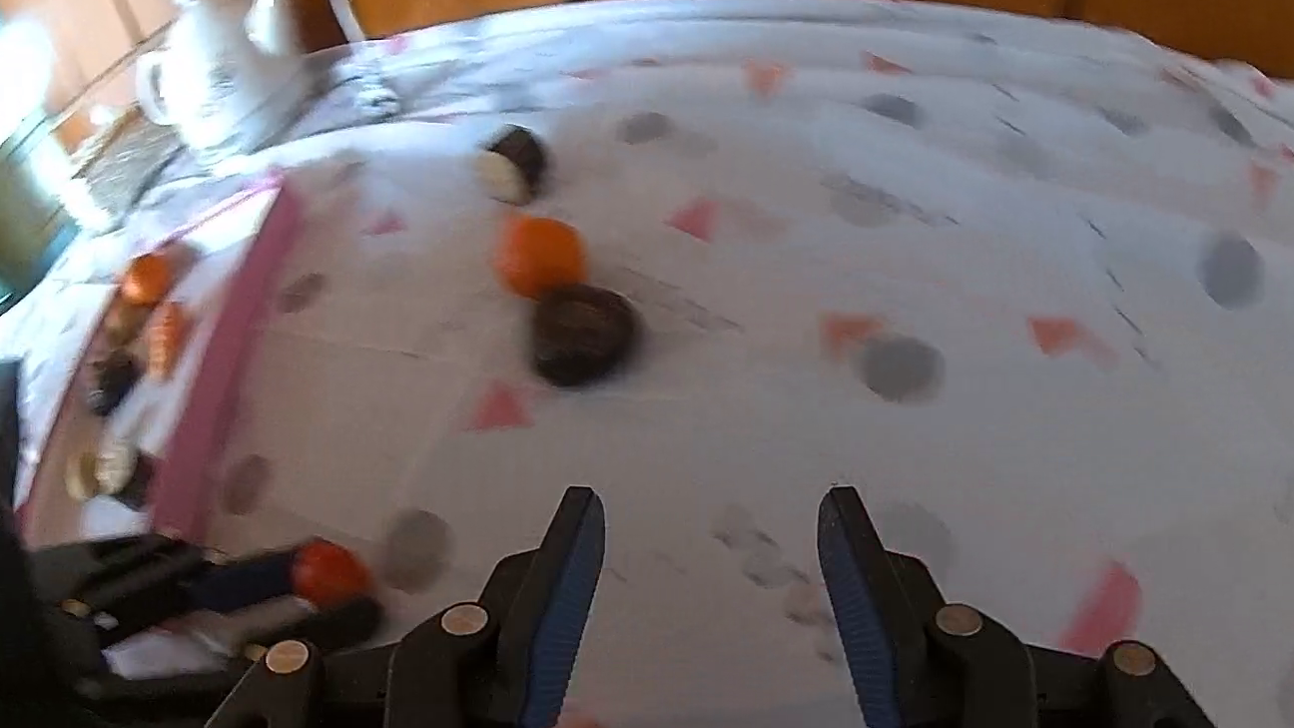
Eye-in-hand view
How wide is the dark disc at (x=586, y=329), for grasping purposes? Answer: 1.6 in
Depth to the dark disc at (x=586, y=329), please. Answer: 8.8 in
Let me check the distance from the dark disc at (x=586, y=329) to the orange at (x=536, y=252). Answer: 1.8 in
